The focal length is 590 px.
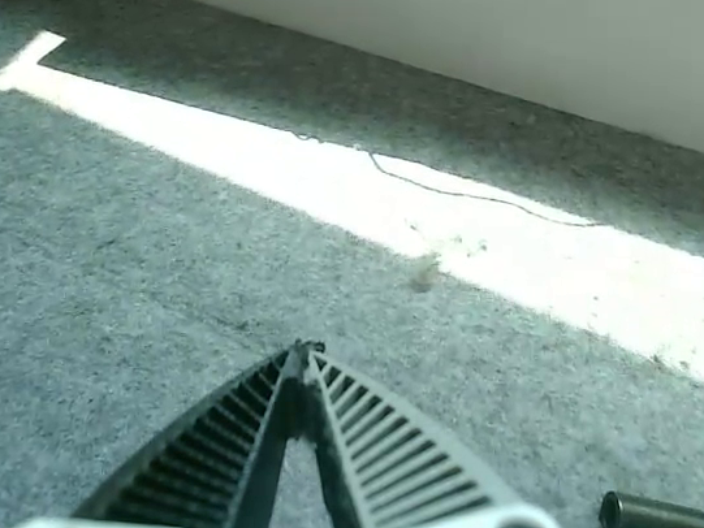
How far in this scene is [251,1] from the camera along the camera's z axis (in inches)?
19.61

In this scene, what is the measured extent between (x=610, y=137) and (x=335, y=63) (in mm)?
215

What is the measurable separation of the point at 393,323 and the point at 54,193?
202mm

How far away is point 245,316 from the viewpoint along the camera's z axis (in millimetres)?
279

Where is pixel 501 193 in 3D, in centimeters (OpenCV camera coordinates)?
(9.4, -4.5, 37.2)

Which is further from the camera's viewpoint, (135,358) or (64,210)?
(64,210)

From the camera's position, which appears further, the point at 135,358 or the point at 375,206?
the point at 375,206

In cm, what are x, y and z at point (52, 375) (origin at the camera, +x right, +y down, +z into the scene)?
(-12.7, 4.7, 24.6)

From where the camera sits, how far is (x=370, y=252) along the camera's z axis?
31.9cm

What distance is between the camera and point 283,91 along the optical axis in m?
0.426

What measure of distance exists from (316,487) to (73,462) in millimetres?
93

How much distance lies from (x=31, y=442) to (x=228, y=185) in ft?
0.575

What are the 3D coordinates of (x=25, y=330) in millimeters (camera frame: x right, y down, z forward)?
(-146, 30, 260)

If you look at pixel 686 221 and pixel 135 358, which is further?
pixel 686 221

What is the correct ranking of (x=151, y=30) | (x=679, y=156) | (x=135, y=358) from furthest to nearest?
(x=151, y=30) → (x=679, y=156) → (x=135, y=358)

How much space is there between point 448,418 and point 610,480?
69mm

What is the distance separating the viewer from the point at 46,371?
24.7 centimetres

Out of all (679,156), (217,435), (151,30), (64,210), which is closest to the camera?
(217,435)

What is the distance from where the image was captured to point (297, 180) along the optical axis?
357 mm

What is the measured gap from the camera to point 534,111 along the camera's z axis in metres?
0.448

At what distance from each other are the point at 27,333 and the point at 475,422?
0.201 metres

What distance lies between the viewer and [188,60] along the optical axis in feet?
1.449

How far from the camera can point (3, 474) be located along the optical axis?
21.5 cm
